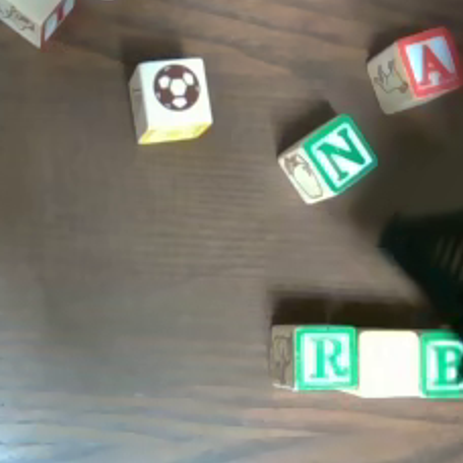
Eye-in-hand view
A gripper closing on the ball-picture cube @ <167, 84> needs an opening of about 0.034 m.
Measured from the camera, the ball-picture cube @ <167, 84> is 0.294 m away.
